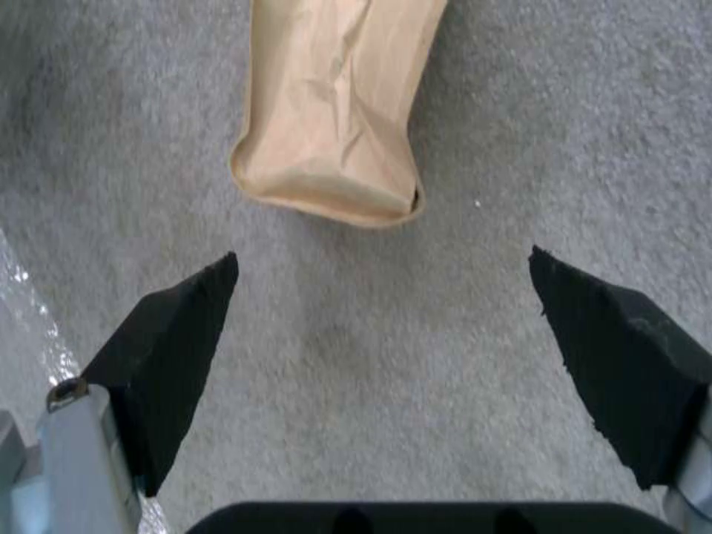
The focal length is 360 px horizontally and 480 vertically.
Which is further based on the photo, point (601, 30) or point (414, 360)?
point (414, 360)

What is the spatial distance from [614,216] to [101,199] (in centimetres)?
35.2

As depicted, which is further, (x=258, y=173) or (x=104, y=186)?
(x=104, y=186)

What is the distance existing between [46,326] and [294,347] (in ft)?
0.786

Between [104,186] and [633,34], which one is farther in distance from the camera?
[104,186]

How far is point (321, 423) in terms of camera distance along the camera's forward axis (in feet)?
0.865

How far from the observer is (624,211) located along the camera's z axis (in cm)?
19.4

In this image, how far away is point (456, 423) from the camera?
0.780ft

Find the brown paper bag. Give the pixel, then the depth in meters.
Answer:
(337, 111), 0.155 meters

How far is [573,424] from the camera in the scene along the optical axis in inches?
8.62

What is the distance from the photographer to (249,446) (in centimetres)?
28.4

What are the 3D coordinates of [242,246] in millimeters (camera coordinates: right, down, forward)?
(-82, -11, 257)

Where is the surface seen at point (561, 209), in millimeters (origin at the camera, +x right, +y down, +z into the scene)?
(114, -24, 202)

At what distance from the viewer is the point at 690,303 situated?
0.635ft

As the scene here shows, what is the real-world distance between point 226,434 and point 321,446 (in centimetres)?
8.1

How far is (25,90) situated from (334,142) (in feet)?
0.951

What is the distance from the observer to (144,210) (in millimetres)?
273

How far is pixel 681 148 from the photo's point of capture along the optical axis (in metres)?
0.184
